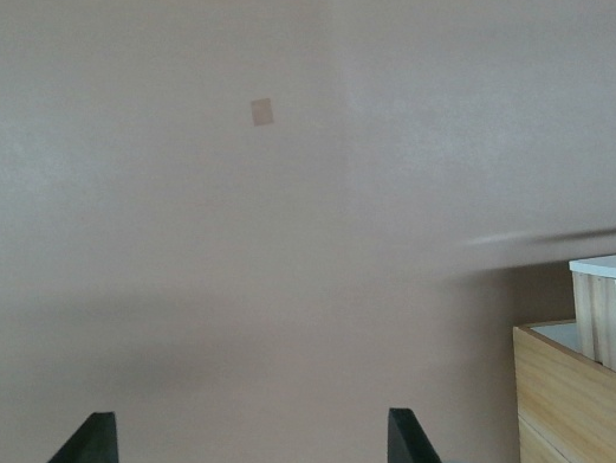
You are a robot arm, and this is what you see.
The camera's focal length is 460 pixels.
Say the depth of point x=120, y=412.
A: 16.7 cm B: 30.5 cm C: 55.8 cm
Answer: C
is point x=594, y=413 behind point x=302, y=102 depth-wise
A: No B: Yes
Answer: A
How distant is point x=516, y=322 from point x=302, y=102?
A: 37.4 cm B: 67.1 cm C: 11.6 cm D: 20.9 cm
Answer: A
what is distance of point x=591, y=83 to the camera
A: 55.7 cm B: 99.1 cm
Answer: A
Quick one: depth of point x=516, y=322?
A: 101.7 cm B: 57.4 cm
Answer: B
